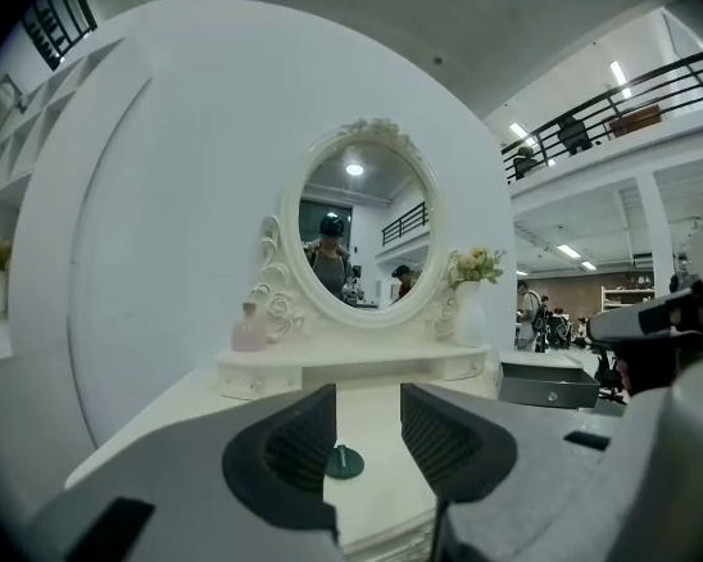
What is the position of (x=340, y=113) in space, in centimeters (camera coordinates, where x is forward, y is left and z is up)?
(54.9, 4.6, 57.4)

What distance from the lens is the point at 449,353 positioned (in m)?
0.451

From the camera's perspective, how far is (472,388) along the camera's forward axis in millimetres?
400

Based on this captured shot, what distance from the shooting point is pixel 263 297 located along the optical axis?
0.449 meters

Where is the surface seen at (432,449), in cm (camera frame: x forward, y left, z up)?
(7.0, -3.9, -8.3)

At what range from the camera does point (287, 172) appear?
0.499 m

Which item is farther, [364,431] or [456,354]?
[456,354]

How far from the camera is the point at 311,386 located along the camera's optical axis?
44.1 centimetres

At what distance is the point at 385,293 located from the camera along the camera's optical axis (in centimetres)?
57.3

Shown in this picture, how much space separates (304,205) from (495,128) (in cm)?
422.5

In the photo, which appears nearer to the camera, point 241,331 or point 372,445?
point 372,445

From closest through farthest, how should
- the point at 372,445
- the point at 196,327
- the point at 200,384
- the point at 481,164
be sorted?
the point at 372,445 < the point at 200,384 < the point at 196,327 < the point at 481,164

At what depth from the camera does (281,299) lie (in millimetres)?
453

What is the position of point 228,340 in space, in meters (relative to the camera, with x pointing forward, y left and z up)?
(0.445, 0.319, -0.150)

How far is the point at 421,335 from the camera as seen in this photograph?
56.5cm

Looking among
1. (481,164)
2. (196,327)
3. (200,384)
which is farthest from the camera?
(481,164)

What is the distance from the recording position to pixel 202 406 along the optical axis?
0.894ft

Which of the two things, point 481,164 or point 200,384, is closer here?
point 200,384

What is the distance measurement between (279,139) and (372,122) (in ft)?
1.002

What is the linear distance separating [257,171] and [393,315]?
56.2cm

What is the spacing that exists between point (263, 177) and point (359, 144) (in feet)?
1.070

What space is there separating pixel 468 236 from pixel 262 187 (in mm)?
727

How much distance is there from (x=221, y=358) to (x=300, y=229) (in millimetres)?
361
